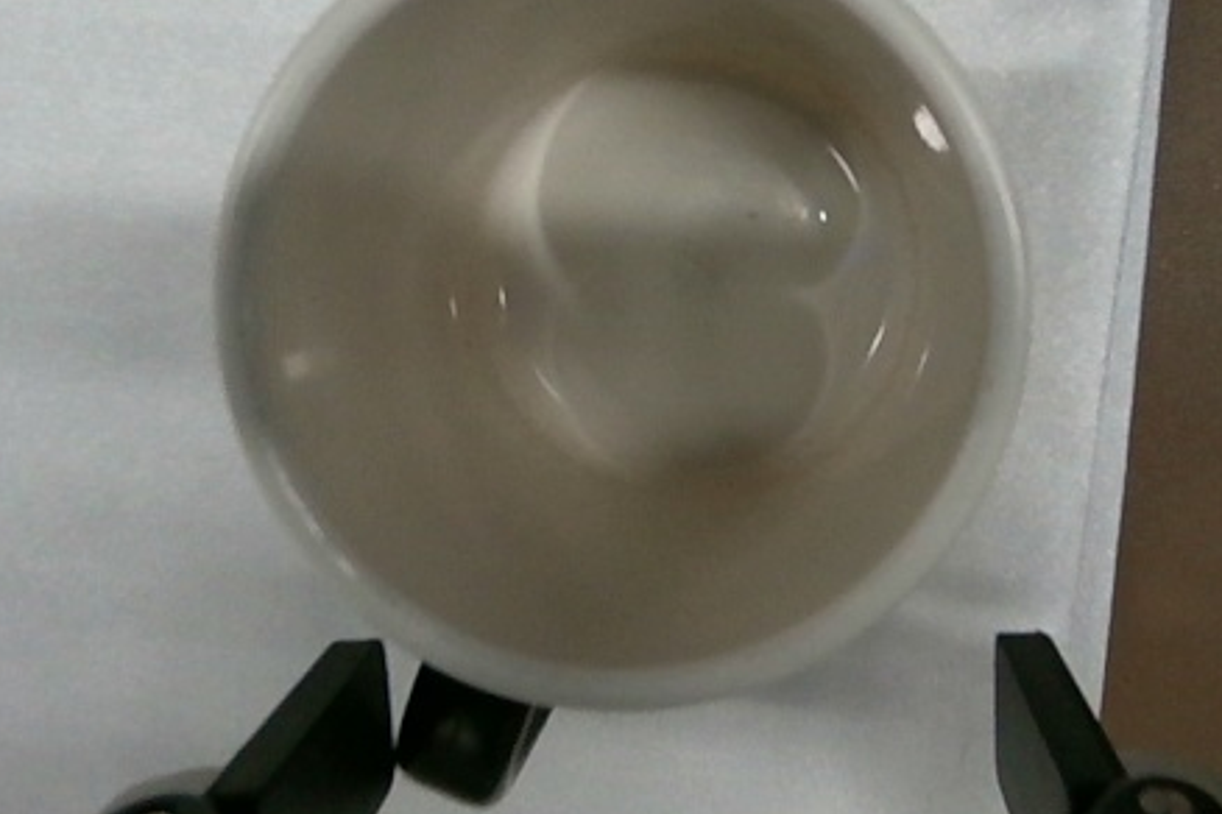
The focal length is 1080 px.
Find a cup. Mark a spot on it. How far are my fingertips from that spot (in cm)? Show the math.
Where the fingertips would meet: at (694, 656), depth ≈ 16.4 cm
Cup: at (626, 302), depth ≈ 19.7 cm
Ahead = object depth - fingertip depth = 19.7 - 16.4 = 3.3 cm
Right of the fingertips ≈ -1.4 cm
Down from the fingertips ≈ -5.3 cm
Straight-line distance = √(ahead² + right² + down²) = √(3.3² + (-1.4)² + (-5.3)²) = 6.4 cm
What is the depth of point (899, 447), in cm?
18.4
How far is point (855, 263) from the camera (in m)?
0.194
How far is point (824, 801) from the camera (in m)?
0.203
